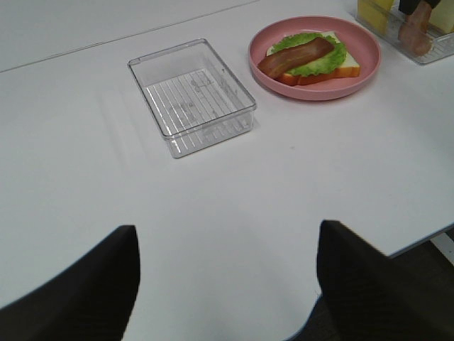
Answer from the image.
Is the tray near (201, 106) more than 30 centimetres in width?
No
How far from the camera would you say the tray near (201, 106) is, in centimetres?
54.3
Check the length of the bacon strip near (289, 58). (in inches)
4.7
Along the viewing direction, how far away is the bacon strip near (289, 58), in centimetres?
54.9
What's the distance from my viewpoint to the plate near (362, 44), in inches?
23.2
